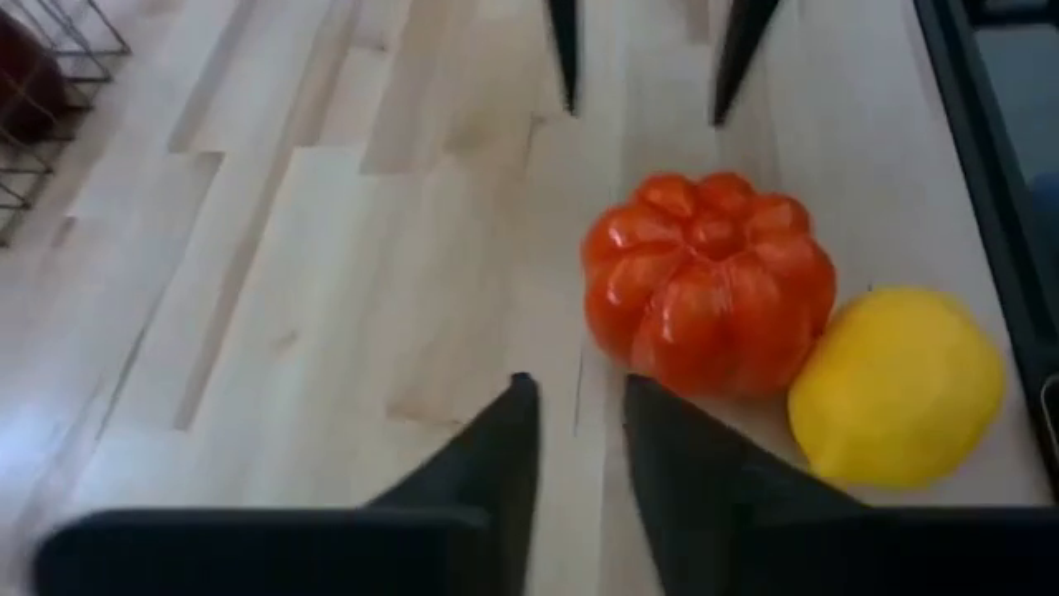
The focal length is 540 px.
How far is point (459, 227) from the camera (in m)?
0.251
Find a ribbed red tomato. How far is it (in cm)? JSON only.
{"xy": [707, 265], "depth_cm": 15.9}
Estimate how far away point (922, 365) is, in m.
0.144
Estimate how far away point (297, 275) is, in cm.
25.4
